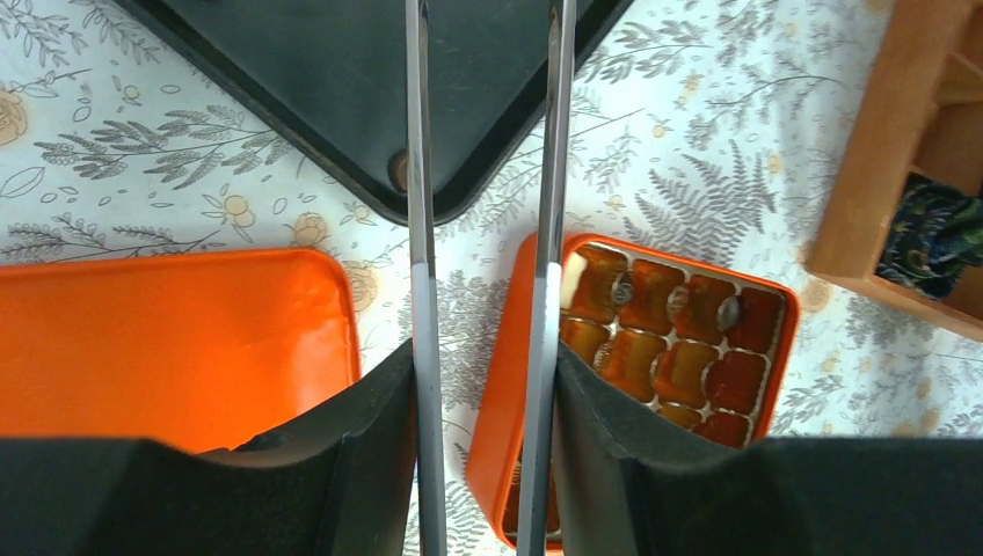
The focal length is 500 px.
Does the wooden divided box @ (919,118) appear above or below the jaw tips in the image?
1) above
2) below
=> 1) above
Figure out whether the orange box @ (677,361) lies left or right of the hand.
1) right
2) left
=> 1) right
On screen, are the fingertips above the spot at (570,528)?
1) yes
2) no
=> 1) yes
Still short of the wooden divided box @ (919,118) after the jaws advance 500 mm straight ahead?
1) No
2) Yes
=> 1) No
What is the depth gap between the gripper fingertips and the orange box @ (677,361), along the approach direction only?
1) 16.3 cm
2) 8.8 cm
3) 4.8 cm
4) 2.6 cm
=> 2) 8.8 cm
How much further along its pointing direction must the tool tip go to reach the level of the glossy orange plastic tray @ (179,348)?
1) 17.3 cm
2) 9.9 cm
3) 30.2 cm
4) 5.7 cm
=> 4) 5.7 cm
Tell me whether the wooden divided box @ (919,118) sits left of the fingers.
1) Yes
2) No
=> 2) No
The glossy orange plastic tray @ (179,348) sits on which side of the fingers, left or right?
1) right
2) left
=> 2) left
